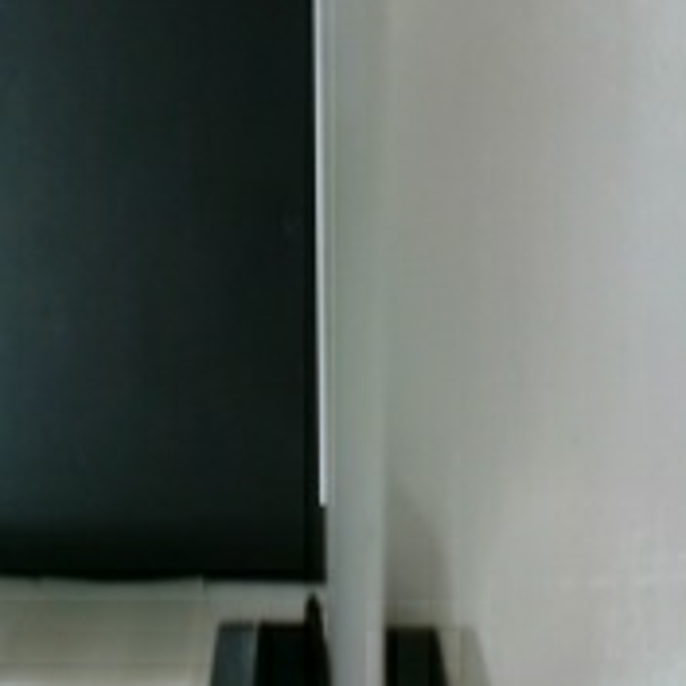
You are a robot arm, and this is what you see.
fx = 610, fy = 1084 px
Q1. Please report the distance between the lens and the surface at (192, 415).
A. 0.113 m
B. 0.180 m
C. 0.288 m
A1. B

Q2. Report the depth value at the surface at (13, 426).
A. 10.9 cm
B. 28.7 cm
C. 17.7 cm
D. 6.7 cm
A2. C

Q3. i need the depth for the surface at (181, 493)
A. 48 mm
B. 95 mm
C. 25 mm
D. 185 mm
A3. D

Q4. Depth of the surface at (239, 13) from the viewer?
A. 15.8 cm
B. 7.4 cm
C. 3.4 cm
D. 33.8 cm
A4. A

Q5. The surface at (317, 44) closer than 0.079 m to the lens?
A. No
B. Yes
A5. A

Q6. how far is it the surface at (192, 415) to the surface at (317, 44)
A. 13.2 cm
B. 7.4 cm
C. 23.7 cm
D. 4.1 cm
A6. B

